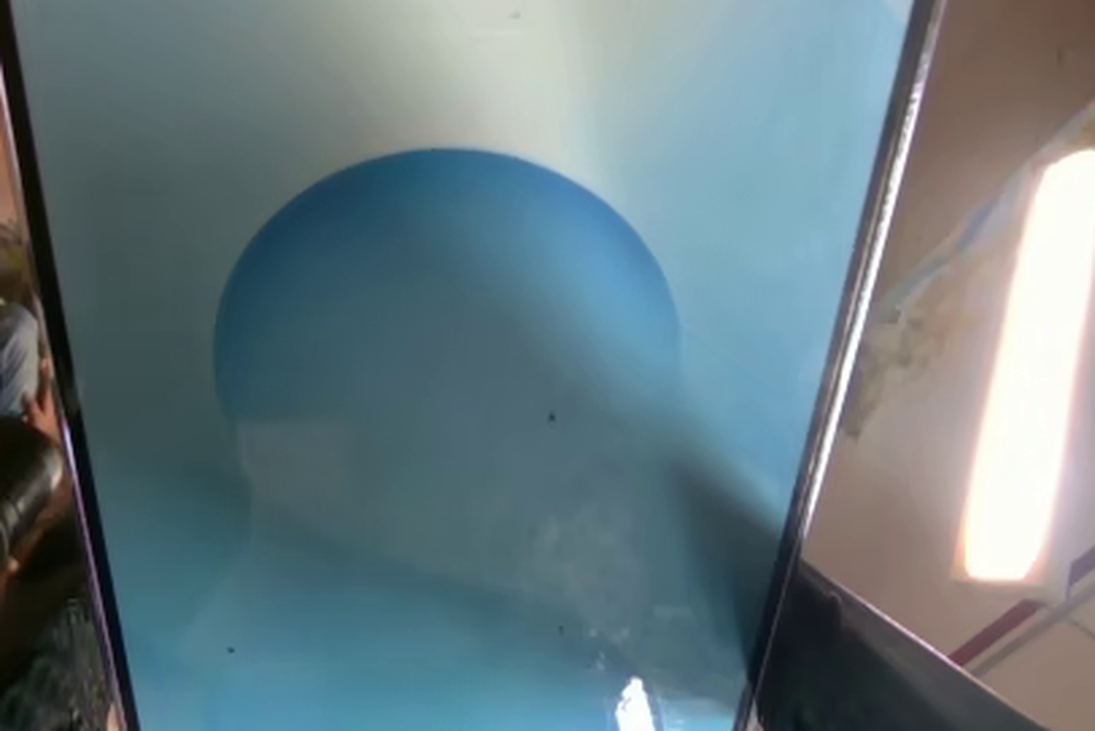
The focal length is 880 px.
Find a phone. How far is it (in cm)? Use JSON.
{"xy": [465, 66], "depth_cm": 6.4}
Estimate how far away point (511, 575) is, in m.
0.080
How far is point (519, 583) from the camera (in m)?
0.080
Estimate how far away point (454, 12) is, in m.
0.063
